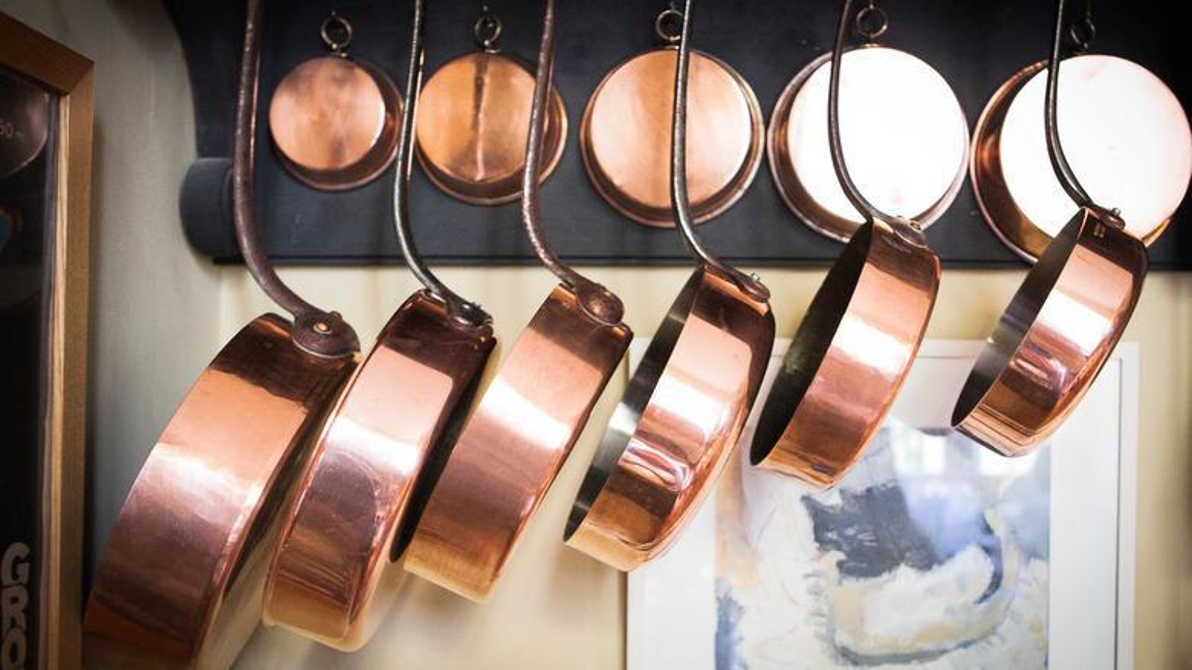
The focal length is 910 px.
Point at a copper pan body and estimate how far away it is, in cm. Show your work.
Pixel: (372, 474)
Edge pixels: (304, 634), (445, 309)
Span in pixels = √((445 − 304)² + (634 − 309)²) = 354 px
True span ≈ 17.7 cm
Depth = focal length × true span / span in pixels = 910 × 17.7 / 354 = 45.5 cm
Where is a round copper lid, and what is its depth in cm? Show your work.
Pixel: (1096, 144)
Edge pixels: (972, 178), (1188, 124)
Span in pixels = √((1188 − 972)² + (178 − 124)²) = 223 px
True span ≈ 15.1 cm
Depth = focal length × true span / span in pixels = 910 × 15.1 / 223 = 61.6 cm
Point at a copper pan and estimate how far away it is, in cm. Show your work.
Pixel: (648, 139)
Edge pixels: (581, 150), (761, 120)
Span in pixels = √((761 − 581)² + (150 − 120)²) = 182 px
True span ≈ 12.3 cm
Depth = focal length × true span / span in pixels = 910 × 12.3 / 182 = 61.5 cm
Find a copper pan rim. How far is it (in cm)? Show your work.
Pixel: (829, 193)
Edge pixels: (772, 176), (966, 123)
Span in pixels = √((966 − 772)² + (176 − 123)²) = 201 px
True span ≈ 13.6 cm
Depth = focal length × true span / span in pixels = 910 × 13.6 / 201 = 61.6 cm
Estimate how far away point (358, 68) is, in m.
0.614
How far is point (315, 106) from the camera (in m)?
0.611
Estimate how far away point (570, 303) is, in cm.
49.2
